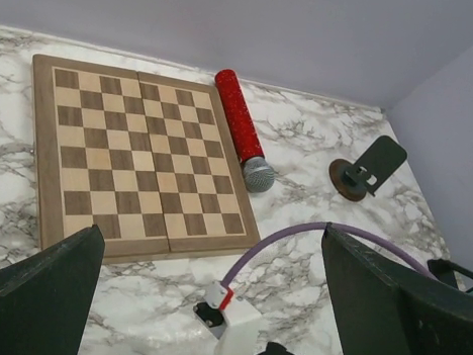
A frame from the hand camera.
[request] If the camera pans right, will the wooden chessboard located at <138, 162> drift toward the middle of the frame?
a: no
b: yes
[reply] a: no
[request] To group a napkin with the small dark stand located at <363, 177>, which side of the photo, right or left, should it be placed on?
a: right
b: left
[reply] a: right
